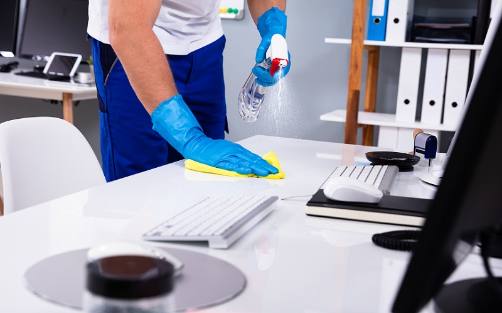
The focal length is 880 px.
Input: The yellow microfiber cloth at (234, 174) is further than the silver keyboard at (214, 220) by how much?
A: 0.9 m
B: 0.4 m
Output: B
Input: The blue rubber glove at (201, 144) is further than the white computer mouse at (132, 251) by how much?
A: 1.1 m
B: 0.3 m
C: 0.4 m
D: 0.7 m
Output: D
Input: The surface at (263, 166) is further than the surface at (213, 266) by how much?
A: 0.2 m
B: 0.6 m
C: 0.3 m
Output: B
Input: Tell me the distance between the camera and the surface at (211, 151).
A: 1.9 m
B: 3.8 m
C: 0.9 m
D: 7.8 m
Output: A
Input: At what distance from the camera does the surface at (136, 57) appear?
A: 3.8 m
B: 2.0 m
C: 7.4 m
D: 14.5 m
Output: B
